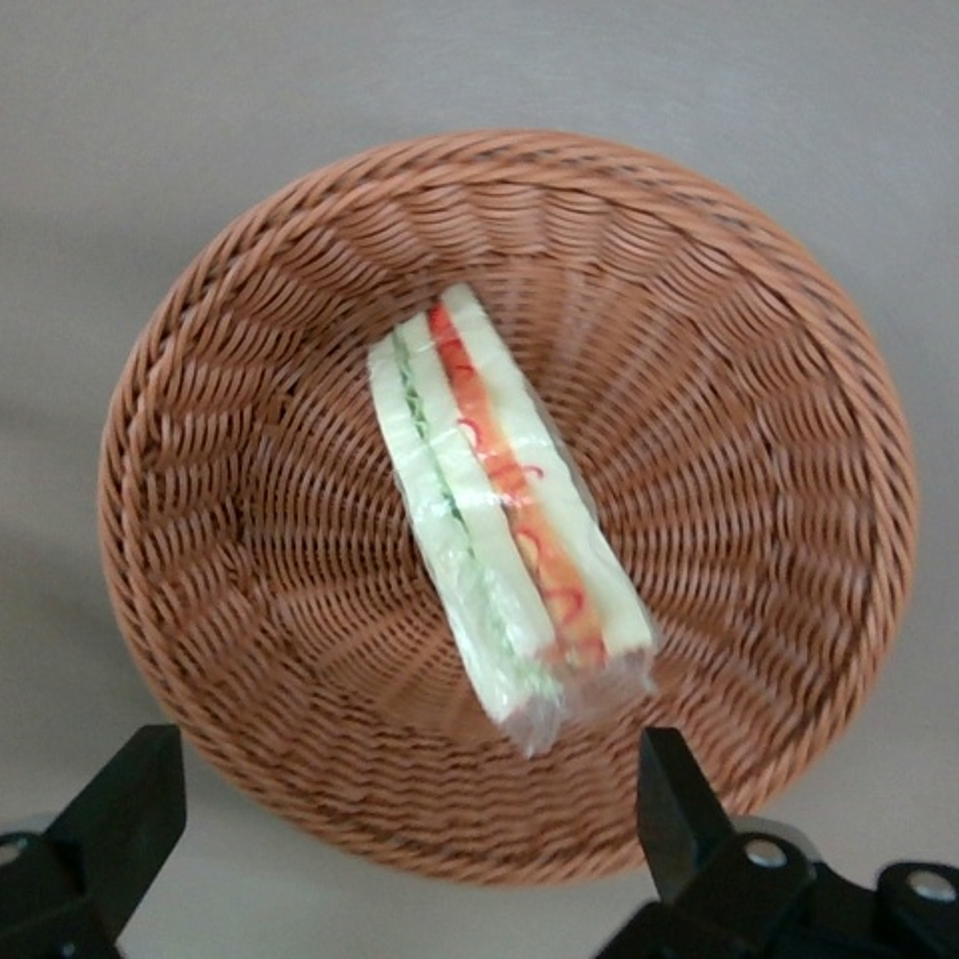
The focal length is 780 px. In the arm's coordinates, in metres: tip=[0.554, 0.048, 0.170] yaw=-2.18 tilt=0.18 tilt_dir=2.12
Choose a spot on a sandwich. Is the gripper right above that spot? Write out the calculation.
Sandwich: at (498, 526)
Where the gripper would land: (446, 604)
Error right in the image ≈ 0.015 m
Error up in the image ≈ 0.019 m
Image right, in the arm's axes = (cos(yaw), sin(yaw)) = (cos(-2.18), sin(-2.18)) = (-0.572, -0.820)
Image up, in the arm's axes = (-sin(yaw), cos(yaw)) = (0.820, -0.572)
Move = error right × image right + error up × image up = 0.015 × (-0.572, -0.820) + 0.019 × (0.820, -0.572) = (0.007, -0.023) m
Target = tip + move = (0.554, 0.048) + (0.007, -0.023) = (0.561, 0.025) m
Length of the move = √(0.007² + (-0.023)²) = 0.024 m
Lined up (within 0.02 m)? 0.024 ≥ 0.02, so no
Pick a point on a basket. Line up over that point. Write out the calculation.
Basket: at (230, 400)
Where the gripper would land: (446, 604)
Error right in the image ≈ -0.089 m
Error up in the image ≈ 0.040 m
Image right, in the arm's axes = (cos(yaw), sin(yaw)) = (cos(-2.18), sin(-2.18)) = (-0.572, -0.820)
Image up, in the arm's axes = (-sin(yaw), cos(yaw)) = (0.820, -0.572)
Move = error right × image right + error up × image up = -0.089 × (-0.572, -0.820) + 0.040 × (0.820, -0.572) = (0.084, 0.050) m
Target = tip + move = (0.554, 0.048) + (0.084, 0.050) = (0.638, 0.098) m
Length of the move = √(0.084² + 0.050²) = 0.098 m
Lined up before moving (within 0.02 m)? 0.098 ≥ 0.02, so no
